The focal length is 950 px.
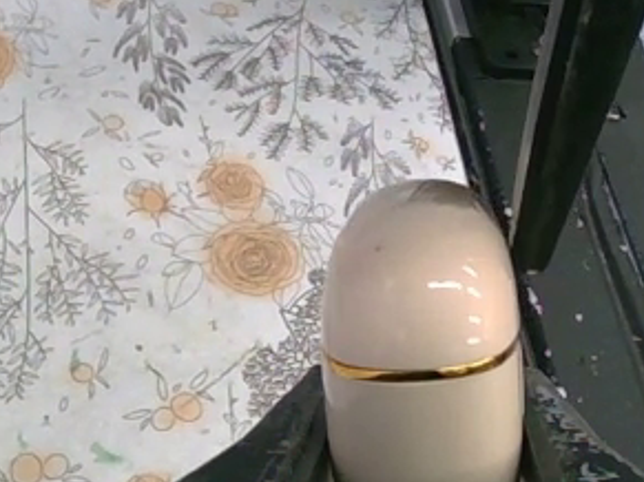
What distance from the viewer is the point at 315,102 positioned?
0.49 metres

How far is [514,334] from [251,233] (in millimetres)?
331

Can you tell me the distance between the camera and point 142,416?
0.37 metres

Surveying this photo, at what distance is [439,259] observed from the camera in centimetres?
10.4

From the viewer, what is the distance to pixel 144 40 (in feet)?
1.63

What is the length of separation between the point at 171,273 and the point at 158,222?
2.8cm

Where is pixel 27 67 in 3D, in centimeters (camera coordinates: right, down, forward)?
(-13.8, -8.2, 47.4)

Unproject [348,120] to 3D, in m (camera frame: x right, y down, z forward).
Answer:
(0.015, -0.060, 0.484)

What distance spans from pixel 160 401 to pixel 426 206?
0.928ft

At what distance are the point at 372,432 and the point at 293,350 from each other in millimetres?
302

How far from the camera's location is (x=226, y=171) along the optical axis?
45.3 centimetres

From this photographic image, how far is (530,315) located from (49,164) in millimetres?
225

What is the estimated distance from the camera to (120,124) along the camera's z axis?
46.1cm

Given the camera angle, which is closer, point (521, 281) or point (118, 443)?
point (118, 443)

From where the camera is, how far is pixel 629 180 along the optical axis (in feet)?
1.58

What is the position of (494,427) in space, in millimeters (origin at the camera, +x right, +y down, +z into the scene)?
(19, 20, 100)

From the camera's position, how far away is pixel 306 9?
0.53 m

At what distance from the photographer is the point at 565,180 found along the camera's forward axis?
0.11 metres

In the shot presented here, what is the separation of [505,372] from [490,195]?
381 mm
